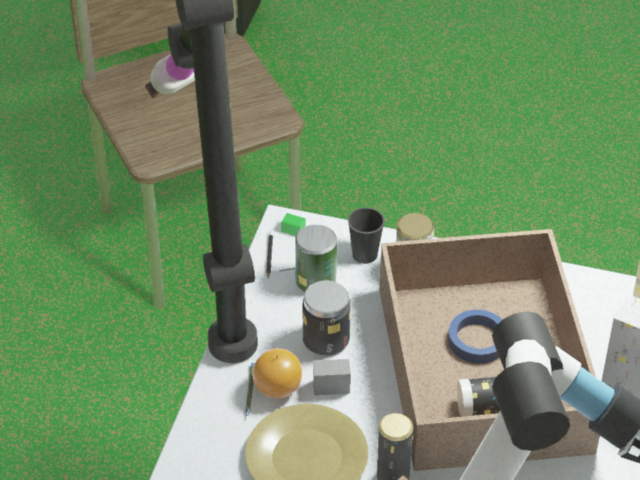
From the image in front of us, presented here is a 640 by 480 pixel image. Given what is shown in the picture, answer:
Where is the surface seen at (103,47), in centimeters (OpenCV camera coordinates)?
(-53.0, -47.1, 400.1)

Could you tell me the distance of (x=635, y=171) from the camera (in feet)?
14.704

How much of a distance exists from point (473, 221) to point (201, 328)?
0.799 meters

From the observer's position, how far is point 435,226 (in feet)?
14.208

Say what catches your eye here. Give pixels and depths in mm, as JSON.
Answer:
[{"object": "can", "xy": [394, 447], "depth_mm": 2526}, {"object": "block", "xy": [292, 223], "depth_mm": 2990}]

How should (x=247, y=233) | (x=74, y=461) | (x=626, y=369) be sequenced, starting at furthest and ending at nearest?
(x=247, y=233) → (x=74, y=461) → (x=626, y=369)

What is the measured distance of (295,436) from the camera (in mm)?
2677

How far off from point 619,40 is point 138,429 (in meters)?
1.975

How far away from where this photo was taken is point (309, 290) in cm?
276.0

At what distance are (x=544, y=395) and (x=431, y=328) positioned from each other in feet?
2.396

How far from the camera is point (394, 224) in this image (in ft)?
14.224

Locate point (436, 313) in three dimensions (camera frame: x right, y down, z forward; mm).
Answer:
(204, 129, 2869)

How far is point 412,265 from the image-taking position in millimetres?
2865

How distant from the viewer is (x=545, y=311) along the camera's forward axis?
9.426ft

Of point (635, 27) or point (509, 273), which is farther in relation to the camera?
point (635, 27)

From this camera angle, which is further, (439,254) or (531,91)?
(531,91)

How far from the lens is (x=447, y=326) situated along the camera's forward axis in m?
2.848

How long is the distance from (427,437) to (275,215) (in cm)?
64.3
